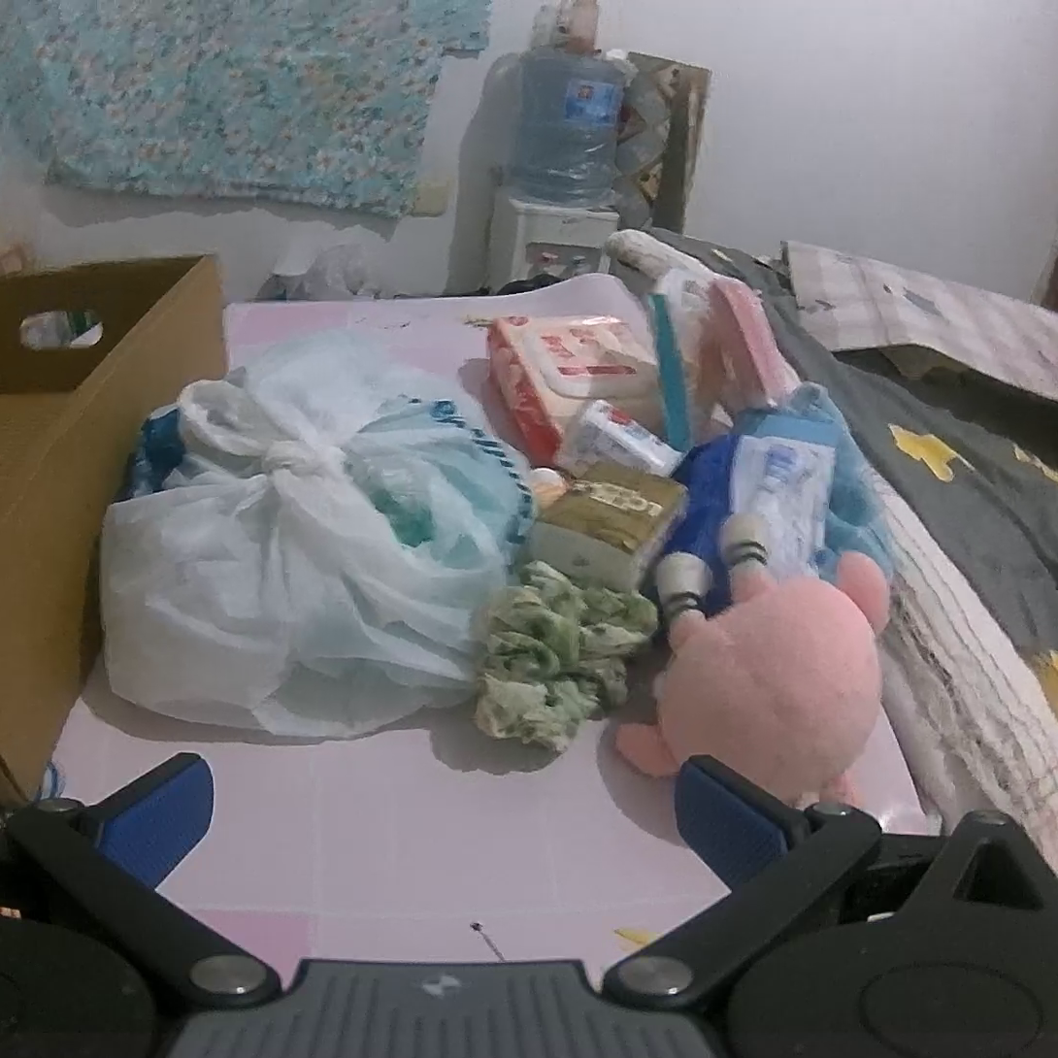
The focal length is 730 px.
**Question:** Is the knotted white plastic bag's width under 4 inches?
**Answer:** No

